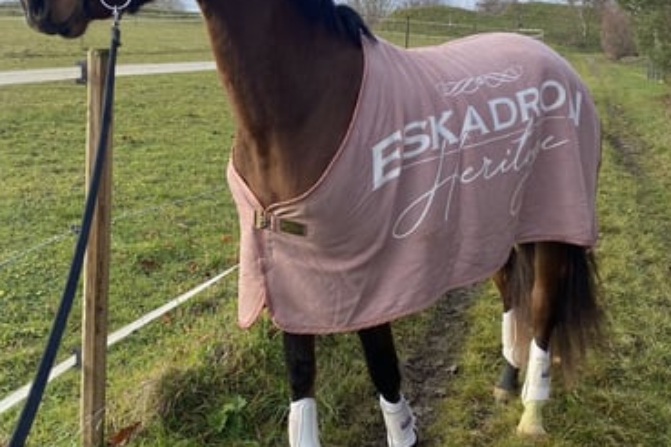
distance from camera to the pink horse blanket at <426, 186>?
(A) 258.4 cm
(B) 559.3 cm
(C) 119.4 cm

(A)

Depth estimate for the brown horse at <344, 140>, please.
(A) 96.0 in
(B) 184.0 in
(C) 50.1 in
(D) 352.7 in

(A)

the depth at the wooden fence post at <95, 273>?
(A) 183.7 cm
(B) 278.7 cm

(B)

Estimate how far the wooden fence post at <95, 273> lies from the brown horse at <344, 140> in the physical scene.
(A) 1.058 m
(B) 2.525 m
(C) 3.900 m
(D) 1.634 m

(A)

